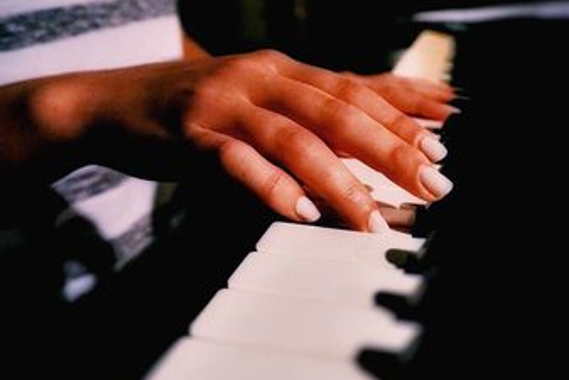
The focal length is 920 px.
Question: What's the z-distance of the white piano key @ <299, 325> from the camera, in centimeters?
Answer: 52.7 cm

